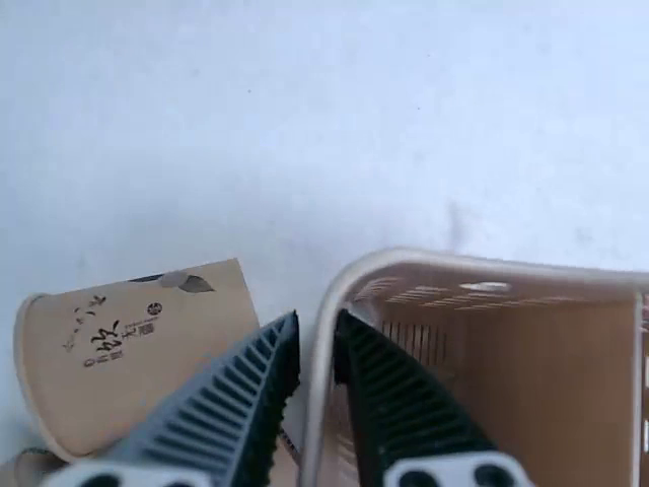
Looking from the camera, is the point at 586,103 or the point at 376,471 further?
the point at 586,103

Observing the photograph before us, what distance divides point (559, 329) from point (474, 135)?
0.108 m

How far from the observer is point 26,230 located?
0.744 feet

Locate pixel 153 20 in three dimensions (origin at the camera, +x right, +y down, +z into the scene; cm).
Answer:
(-7.8, -10.5, 22.5)

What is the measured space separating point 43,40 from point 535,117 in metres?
0.243

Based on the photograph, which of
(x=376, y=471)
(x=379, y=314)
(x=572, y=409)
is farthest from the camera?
(x=379, y=314)

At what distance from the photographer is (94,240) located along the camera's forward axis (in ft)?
0.747

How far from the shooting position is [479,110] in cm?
23.0

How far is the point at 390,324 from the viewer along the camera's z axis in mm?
215

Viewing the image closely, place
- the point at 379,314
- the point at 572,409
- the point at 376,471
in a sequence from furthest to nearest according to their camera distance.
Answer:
1. the point at 379,314
2. the point at 572,409
3. the point at 376,471

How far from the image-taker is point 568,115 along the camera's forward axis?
0.753ft

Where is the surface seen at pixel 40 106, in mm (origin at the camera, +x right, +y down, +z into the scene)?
(-134, -64, 226)

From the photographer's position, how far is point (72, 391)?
0.554 feet

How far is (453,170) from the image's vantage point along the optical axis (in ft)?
0.754

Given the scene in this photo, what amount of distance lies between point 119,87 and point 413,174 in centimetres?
15.1

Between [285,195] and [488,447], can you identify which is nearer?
[488,447]

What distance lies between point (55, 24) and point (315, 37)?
0.126m

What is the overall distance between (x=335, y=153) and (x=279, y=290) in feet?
0.244

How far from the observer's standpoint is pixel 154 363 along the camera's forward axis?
17.5 centimetres

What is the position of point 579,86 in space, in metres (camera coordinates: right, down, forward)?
(0.132, -0.075, 0.230)

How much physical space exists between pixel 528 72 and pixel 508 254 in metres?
0.091

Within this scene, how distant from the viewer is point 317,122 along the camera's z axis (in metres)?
0.232

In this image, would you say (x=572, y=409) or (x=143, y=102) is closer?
(x=572, y=409)
